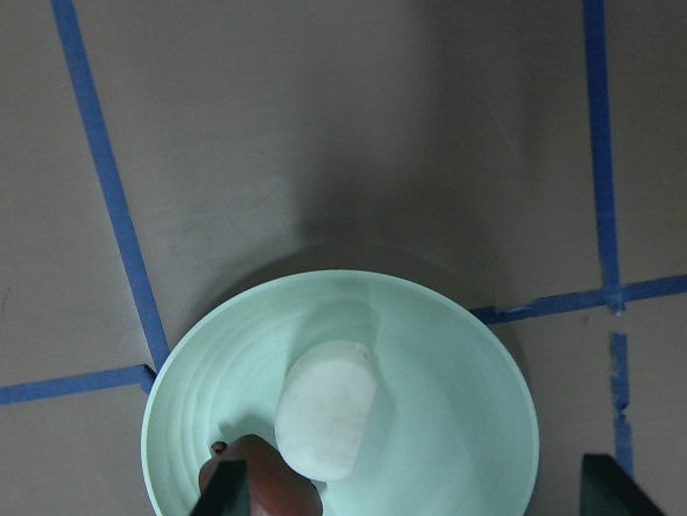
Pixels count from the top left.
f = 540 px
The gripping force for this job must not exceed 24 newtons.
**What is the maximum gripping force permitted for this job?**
The maximum permitted gripping force is 24 newtons.

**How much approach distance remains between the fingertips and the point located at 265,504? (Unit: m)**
0.096 metres ahead.

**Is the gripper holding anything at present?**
The gripper does not appear to be holding anything, as its fingers are spread apart, although it is unclear whether the left finger is touching the object it overlaps.

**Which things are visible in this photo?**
A pale green dish, a rounded white object, a dark reddish-brown object with a small stem-like nub, strips of blue tape, and dark gripper fingers are visible.

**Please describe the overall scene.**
A pale green round dish rests on a grey surface marked with strips of blue tape. A rounded white object and a glossy dark reddish-brown object lie in the dish. Two dark gripper fingers are partly visible at the bottom of the view.

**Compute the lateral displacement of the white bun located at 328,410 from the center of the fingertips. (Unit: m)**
I'd say 0.032 metres to the left.

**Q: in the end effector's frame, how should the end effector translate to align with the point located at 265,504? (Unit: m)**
Correction is 0.063 metres to the left and 0.064 metres down.

